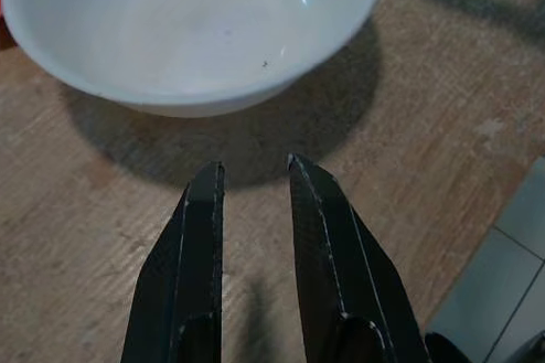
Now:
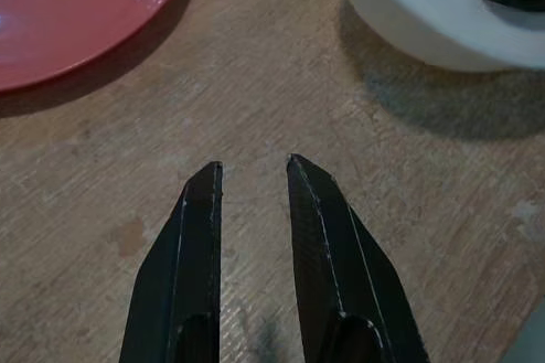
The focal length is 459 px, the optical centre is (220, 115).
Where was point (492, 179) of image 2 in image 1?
[461, 99]
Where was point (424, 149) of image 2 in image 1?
[394, 74]
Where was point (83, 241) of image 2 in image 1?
[52, 177]
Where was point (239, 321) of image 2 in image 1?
hidden
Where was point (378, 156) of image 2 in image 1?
[350, 82]
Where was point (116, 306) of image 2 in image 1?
[89, 238]
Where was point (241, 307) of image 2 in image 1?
hidden
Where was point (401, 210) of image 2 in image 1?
[372, 132]
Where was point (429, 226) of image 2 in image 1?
[400, 146]
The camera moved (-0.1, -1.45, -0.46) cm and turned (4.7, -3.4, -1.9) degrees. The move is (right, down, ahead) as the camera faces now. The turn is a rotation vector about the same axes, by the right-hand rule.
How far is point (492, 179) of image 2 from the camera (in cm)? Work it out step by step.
Same point in image 1: (461, 99)
Lens distortion: small
With the camera's turn undone = (461, 99) rotated by (-4.7, 3.4, 1.9) degrees = (497, 146)
Parallax in y = 146 - 179 = -33 px
Pixels from centre = 146 - 115 = 31 px
Depth = (focal length · move down - pixels from centre · move ahead) / parallax = (459 · (-1.45) - 31 · (-0.46)) / (-33) = (-665.55 - (-14.26)) / (-33) = -651.29 / (-33) = 19.7 cm
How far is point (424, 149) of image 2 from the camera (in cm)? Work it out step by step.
Same point in image 1: (394, 74)
Lens distortion: small
With the camera's turn undone = (394, 74) rotated by (-4.7, 3.4, 1.9) degrees = (426, 118)
Parallax in y = 118 - 149 = -31 px
Pixels from centre = 118 - 115 = 3 px
Depth = (focal length · move down - pixels from centre · move ahead) / parallax = (459 · (-1.45) - 3 · (-0.46)) / (-31) = (-665.55 - (-1.38)) / (-31) = -664.17 / (-31) = 21.4 cm
